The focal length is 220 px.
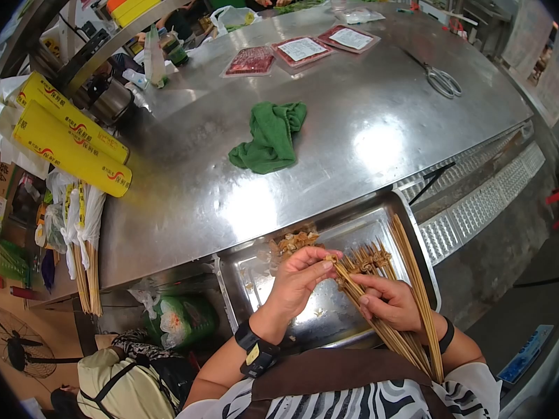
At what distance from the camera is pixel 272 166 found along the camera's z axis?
375 mm

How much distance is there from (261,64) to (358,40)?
0.977ft

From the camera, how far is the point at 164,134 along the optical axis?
492 millimetres

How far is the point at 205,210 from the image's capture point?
0.38 meters

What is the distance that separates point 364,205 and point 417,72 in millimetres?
394

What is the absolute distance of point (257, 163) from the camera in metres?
0.37

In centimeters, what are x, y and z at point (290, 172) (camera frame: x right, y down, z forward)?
(2.0, -6.4, 37.3)

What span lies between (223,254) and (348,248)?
24.8cm

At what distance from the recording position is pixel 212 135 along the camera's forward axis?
441 millimetres

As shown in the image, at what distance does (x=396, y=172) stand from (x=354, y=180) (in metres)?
0.08

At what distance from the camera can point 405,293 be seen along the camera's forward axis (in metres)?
0.23

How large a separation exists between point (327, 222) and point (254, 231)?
6.09 inches

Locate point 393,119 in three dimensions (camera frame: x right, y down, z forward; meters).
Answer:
(0.225, -0.178, 0.356)

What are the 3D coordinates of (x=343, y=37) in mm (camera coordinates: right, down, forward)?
(188, -503, 458)

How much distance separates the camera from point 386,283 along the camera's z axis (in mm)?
256

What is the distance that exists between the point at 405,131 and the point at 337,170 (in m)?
0.17

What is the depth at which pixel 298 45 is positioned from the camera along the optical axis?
18.75 inches

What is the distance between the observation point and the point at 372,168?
0.34 meters
